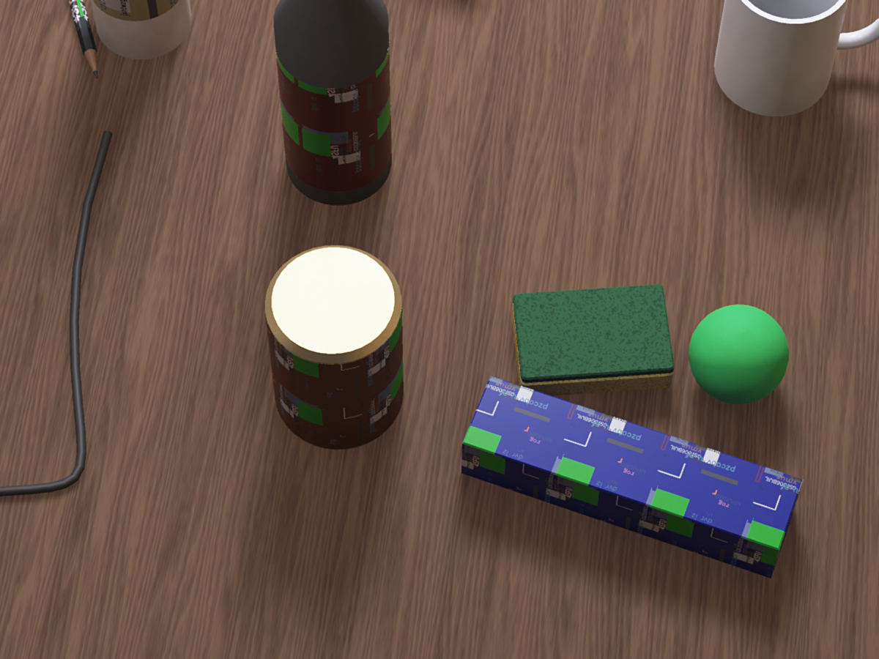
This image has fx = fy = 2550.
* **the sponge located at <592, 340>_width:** 6 cm
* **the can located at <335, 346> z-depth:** 136 cm
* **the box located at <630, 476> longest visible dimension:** 18 cm
